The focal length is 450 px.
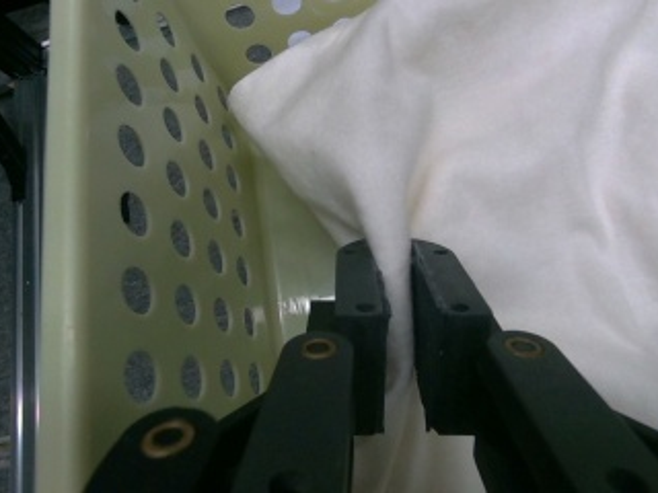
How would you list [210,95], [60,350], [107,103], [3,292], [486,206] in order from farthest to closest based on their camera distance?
[3,292] → [210,95] → [486,206] → [107,103] → [60,350]

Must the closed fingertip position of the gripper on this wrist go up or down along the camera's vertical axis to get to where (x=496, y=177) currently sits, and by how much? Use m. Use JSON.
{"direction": "up", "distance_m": 0.025}

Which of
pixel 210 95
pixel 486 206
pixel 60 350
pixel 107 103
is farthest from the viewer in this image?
pixel 210 95

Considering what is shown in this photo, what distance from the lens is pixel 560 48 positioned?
0.391 ft

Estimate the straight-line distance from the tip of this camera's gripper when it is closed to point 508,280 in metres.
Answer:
0.028

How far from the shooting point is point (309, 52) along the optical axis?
12.8 centimetres

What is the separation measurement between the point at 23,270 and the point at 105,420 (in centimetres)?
97.8

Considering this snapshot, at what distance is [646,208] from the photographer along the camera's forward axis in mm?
99

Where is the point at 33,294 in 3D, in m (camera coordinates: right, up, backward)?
(-0.563, -0.093, -0.883)

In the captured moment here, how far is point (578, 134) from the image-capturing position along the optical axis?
111 millimetres

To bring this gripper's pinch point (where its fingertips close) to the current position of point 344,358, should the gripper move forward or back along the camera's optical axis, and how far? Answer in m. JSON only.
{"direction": "back", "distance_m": 0.045}

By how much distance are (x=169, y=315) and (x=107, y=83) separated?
47 mm

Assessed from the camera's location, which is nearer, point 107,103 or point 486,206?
point 107,103

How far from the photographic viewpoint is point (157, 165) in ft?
0.324

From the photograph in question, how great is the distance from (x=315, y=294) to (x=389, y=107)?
6.2 cm

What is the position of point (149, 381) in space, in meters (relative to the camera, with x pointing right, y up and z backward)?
(-0.031, -0.023, -0.078)

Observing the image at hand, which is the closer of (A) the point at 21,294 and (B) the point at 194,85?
(B) the point at 194,85

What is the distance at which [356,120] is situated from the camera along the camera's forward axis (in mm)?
108

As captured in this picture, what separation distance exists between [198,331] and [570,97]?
111 mm

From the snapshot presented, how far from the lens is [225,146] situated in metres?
0.130

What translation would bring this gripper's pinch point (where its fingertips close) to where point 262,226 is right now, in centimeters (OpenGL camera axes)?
(-3.8, 1.4, -3.9)

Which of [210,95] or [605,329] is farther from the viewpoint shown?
[210,95]

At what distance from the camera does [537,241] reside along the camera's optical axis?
10.4 cm

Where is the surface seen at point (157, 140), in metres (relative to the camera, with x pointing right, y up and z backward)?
(-0.038, 0.024, -0.101)

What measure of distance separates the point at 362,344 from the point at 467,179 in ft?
0.189

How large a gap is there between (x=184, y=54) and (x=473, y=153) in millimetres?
84

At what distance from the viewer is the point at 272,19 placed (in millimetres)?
132
